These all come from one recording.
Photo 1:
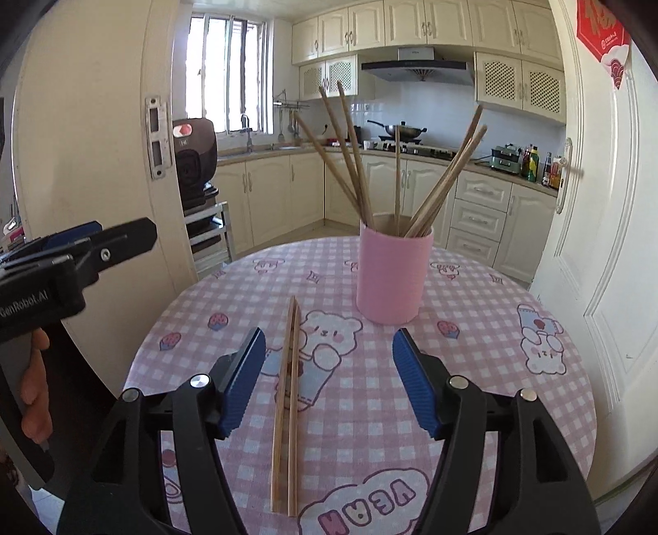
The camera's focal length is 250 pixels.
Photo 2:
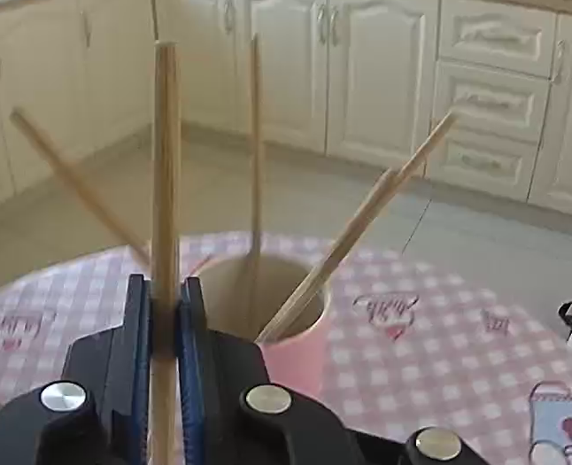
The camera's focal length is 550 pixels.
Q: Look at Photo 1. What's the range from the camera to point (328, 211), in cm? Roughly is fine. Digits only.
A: 242
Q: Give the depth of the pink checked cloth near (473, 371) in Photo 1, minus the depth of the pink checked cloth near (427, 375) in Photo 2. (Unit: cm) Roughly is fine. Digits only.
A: -17
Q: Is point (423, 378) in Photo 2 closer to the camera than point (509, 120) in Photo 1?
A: yes
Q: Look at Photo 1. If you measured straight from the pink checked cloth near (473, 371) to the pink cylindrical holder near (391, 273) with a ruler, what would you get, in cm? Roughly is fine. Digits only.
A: 13
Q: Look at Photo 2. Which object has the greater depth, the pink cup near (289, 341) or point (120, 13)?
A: point (120, 13)
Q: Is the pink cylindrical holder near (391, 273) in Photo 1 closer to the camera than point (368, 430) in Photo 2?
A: yes
